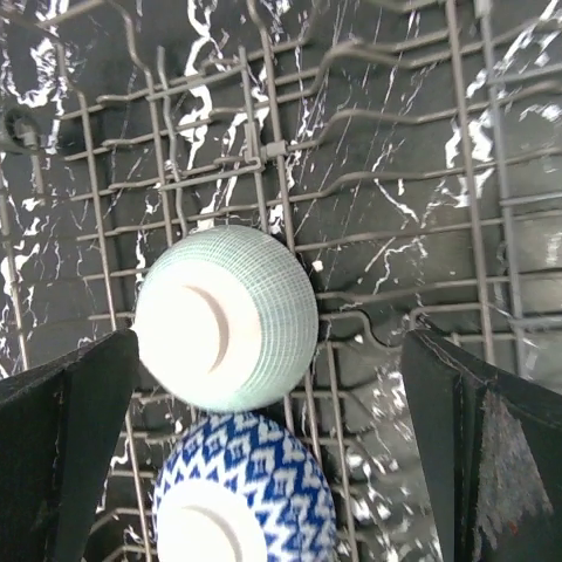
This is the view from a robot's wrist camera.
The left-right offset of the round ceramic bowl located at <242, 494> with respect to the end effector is 2cm to the left.
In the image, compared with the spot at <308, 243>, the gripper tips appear lower.
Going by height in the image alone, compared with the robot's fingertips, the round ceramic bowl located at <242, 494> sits lower.
